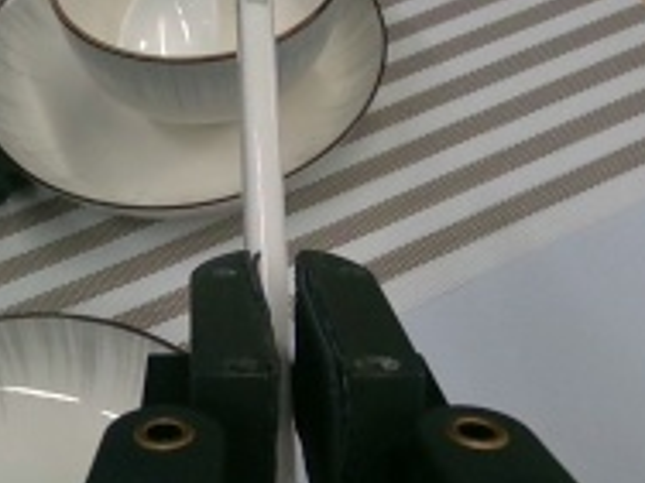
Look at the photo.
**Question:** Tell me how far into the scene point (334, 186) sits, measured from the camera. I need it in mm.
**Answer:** 322mm.

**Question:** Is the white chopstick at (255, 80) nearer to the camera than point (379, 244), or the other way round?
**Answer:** The white chopstick at (255, 80).

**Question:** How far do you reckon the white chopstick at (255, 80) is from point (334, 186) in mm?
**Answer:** 199mm.

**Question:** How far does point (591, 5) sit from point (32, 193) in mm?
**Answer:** 281mm.

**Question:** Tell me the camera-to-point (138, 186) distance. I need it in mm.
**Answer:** 307mm.

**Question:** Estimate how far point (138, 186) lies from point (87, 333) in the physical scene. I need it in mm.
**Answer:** 87mm.

